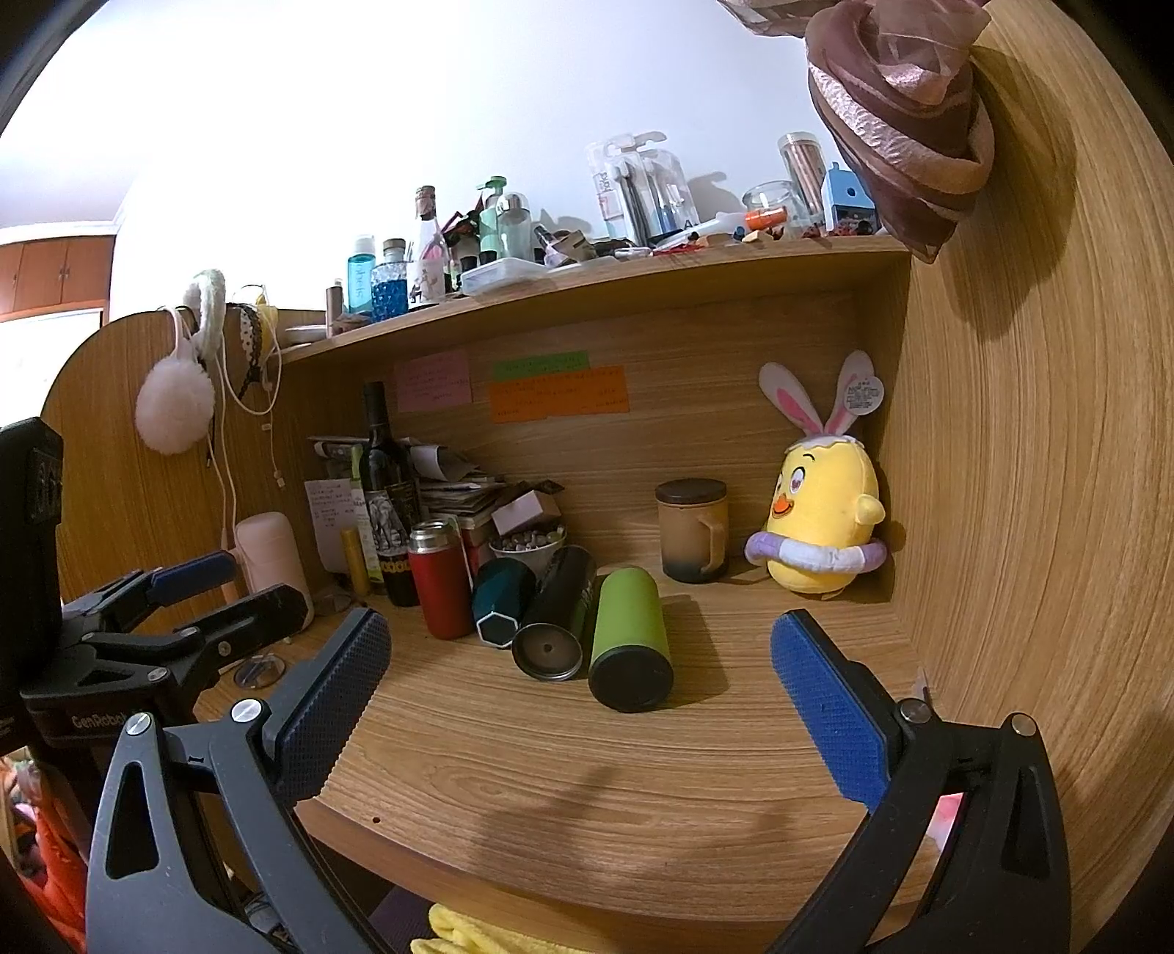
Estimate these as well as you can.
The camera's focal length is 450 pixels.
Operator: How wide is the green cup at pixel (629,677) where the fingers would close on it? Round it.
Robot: 0.06 metres, roughly.
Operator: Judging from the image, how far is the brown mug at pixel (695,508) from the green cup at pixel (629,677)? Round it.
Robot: It's about 0.25 metres.
